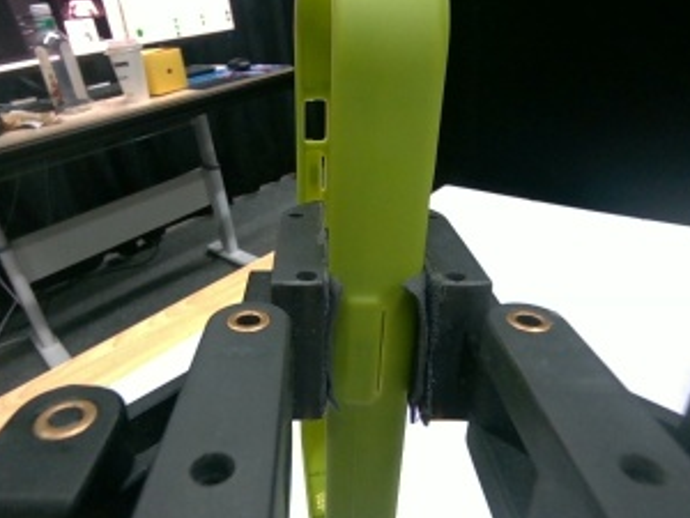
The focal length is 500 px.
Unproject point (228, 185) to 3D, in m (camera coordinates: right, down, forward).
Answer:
(-0.587, -0.370, 2.500)

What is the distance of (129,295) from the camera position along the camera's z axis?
1864 mm

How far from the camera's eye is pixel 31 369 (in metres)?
1.573

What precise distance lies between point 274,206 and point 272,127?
17.12 inches

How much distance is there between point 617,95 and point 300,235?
40.65 inches

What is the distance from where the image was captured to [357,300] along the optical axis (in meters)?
0.085

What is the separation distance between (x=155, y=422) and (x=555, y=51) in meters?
1.149

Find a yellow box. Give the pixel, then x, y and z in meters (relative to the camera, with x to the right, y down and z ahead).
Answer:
(162, 67), at (-0.482, -0.502, 1.296)

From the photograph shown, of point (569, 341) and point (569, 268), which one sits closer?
point (569, 341)

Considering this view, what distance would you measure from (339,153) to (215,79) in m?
1.500

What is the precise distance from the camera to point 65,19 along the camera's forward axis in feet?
4.665

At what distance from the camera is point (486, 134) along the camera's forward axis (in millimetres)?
1241

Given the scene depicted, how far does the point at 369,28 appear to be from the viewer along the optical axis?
0.070 m

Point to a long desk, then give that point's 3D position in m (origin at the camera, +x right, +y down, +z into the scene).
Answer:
[93,120], at (-0.565, -0.310, 1.096)

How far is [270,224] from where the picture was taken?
2286 millimetres

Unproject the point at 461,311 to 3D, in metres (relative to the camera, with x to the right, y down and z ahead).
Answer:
(0.019, 0.009, 0.084)

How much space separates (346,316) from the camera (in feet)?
0.283

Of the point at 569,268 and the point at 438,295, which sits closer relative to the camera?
the point at 438,295

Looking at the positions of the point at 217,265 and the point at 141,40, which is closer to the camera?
the point at 141,40
